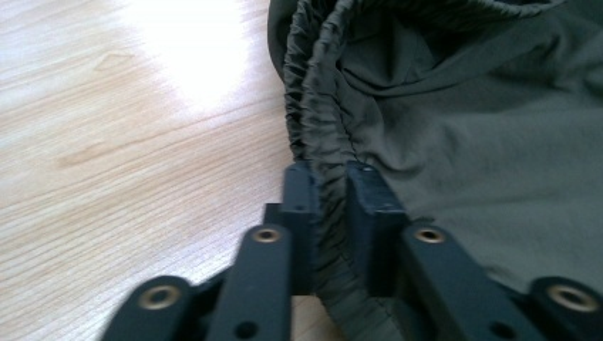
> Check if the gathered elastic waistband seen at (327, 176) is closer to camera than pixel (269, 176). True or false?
true
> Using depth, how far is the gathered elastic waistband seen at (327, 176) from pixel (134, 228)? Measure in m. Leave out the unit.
0.084
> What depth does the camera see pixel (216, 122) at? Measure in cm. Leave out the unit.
15.7
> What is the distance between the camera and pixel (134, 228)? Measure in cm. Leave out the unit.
12.8
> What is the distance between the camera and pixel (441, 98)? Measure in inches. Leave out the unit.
6.7
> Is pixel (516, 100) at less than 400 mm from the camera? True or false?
true
